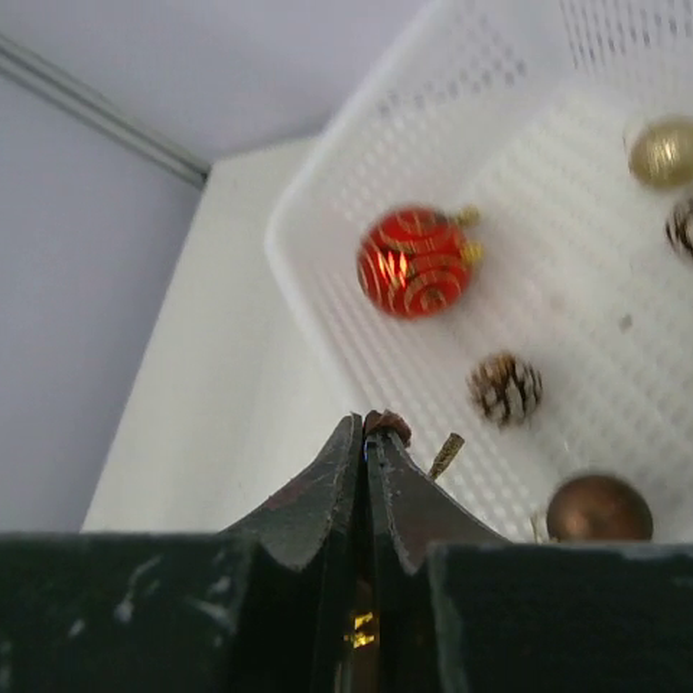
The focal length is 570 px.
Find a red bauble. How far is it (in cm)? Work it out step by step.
Location: (416, 259)
Edge pixels: (357, 262), (475, 262)
Apparent size = 475 - 357 = 118 px
Real size ~ 7.7 cm
Depth = focal length * real size / apparent size = 570 * 7.7 / 118 = 37.2 cm
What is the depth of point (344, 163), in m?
0.405
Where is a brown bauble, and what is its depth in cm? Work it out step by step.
Location: (596, 506)
Edge pixels: (547, 508), (647, 506)
Apparent size = sqrt((647 - 547)**2 + (508 - 506)**2) = 100 px
Real size ~ 4.4 cm
Depth = focal length * real size / apparent size = 570 * 4.4 / 100 = 25.1 cm
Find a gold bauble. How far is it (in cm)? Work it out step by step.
Location: (670, 155)
Edge pixels: (669, 117), (669, 188)
Apparent size = 188 - 117 = 71 px
Real size ~ 3.7 cm
Depth = focal length * real size / apparent size = 570 * 3.7 / 71 = 29.7 cm
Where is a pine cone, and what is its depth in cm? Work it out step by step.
Location: (506, 386)
Edge pixels: (474, 371), (535, 408)
Apparent size = sqrt((535 - 474)**2 + (408 - 371)**2) = 71 px
Real size ~ 3.9 cm
Depth = focal length * real size / apparent size = 570 * 3.9 / 71 = 31.3 cm
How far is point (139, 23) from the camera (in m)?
0.532
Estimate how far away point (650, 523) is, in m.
0.254
